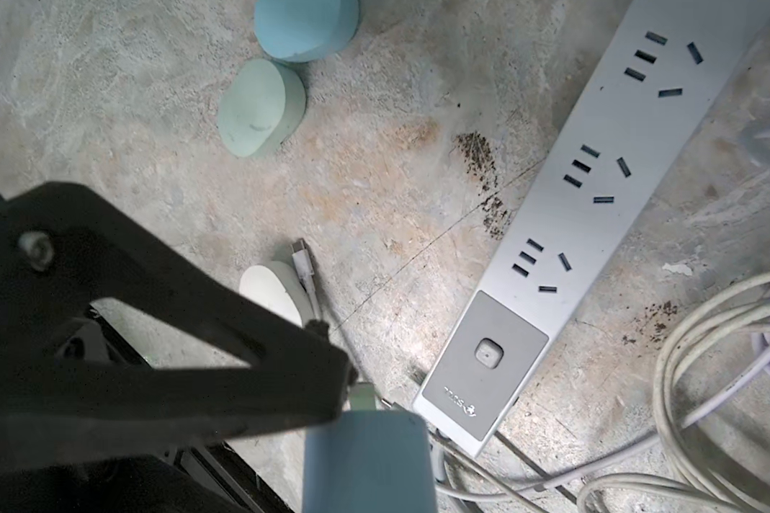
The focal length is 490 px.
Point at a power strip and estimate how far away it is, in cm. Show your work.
Location: (657, 111)
Edge pixels: (579, 98), (674, 161)
Size in the image = sqrt((674 - 579)**2 + (161 - 98)**2) = 114 px
Real size ~ 4.2 cm
Depth = focal length * real size / size in the image = 490 * 4.2 / 114 = 18.1 cm
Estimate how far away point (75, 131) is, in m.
0.419
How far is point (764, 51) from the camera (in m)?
0.189
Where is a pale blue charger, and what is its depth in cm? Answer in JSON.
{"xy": [369, 478], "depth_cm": 9.2}
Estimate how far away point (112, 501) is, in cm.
13.5
